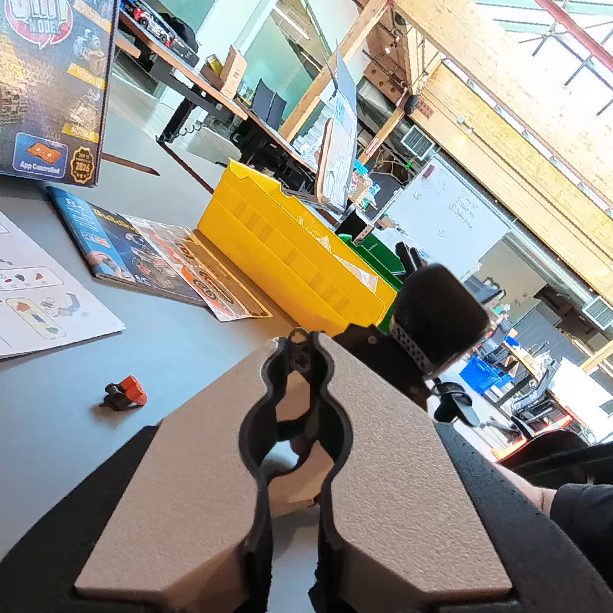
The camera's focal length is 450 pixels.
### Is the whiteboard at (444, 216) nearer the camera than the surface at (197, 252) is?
No.

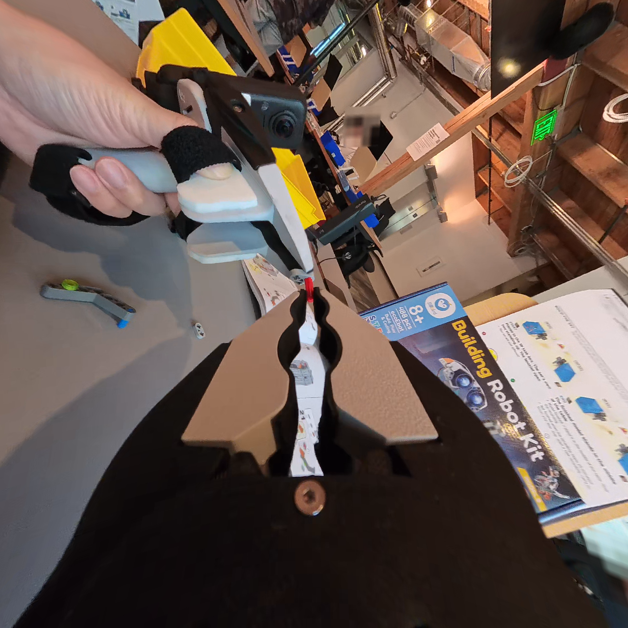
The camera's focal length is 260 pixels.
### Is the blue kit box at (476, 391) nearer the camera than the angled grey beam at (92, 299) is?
No.

